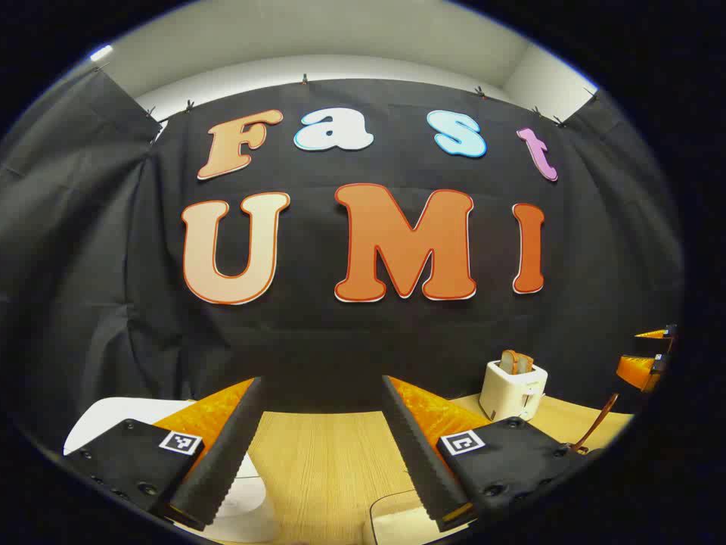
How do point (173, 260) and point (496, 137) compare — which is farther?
point (496, 137)

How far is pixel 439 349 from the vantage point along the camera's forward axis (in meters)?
0.580

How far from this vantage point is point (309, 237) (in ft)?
1.755

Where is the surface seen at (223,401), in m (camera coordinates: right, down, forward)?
(-0.073, 0.081, 0.099)

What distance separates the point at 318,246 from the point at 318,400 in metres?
0.444

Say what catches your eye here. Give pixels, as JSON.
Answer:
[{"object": "white rice cooker", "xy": [98, 418]}, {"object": "clear container", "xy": [393, 518]}, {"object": "toaster", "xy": [513, 390]}]

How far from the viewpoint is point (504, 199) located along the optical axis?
60.5cm

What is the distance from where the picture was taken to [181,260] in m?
0.559

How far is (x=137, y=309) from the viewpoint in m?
0.512

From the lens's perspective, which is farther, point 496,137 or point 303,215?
point 496,137

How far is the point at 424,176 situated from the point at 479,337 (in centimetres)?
51.1

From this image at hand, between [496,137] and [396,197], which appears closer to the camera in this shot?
[396,197]

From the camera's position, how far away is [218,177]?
57.9 centimetres

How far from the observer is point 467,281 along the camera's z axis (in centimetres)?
58.4

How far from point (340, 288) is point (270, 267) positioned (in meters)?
0.171

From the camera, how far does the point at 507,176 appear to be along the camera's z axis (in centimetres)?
61.2

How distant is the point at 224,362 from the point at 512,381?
27.94 inches

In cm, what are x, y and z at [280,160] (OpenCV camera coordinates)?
(-21.3, -35.5, 57.8)
